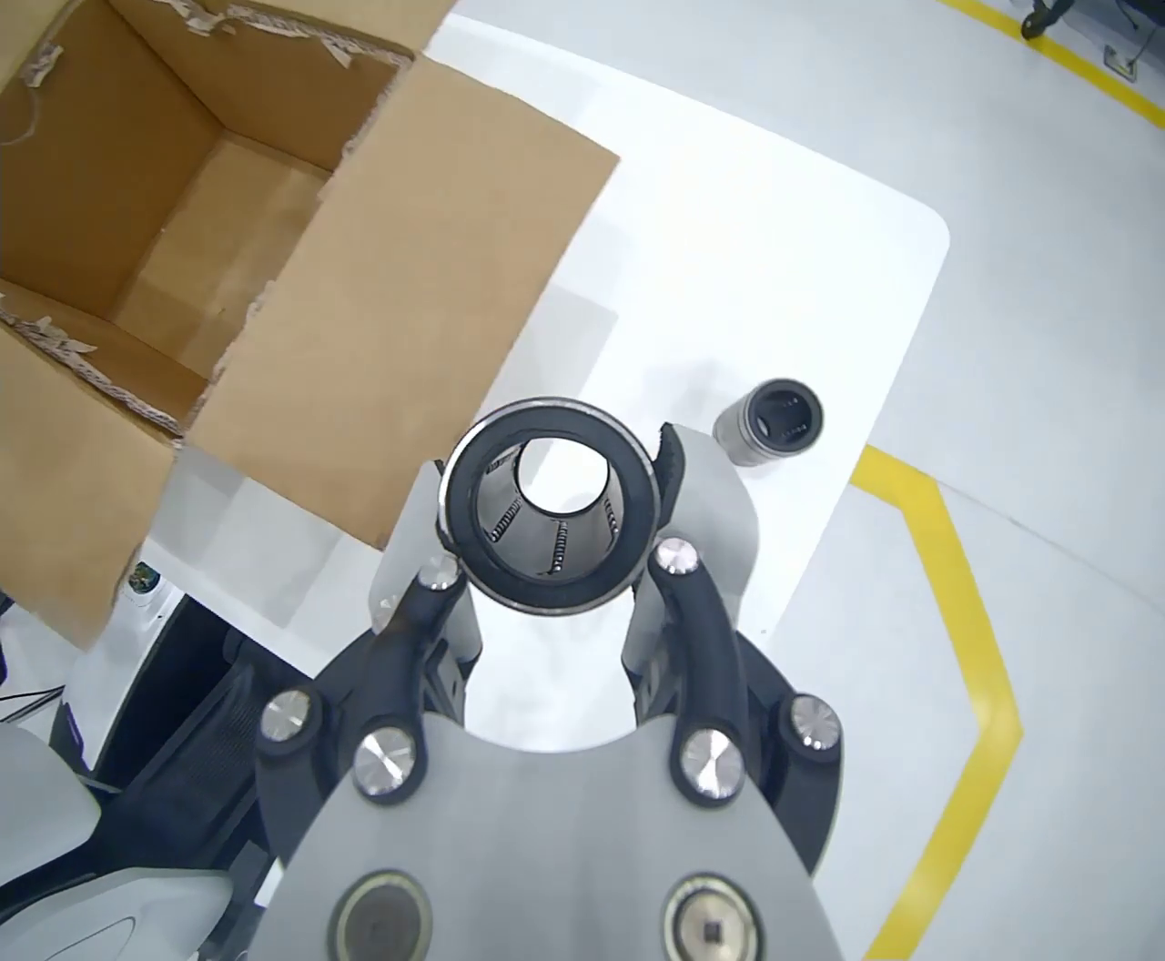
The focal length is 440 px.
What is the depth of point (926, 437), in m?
0.91
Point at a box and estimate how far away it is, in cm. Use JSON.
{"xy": [280, 245], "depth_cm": 37.6}
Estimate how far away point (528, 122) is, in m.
0.21
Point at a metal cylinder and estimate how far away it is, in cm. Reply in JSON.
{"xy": [774, 421], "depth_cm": 31.7}
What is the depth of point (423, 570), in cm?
9.0
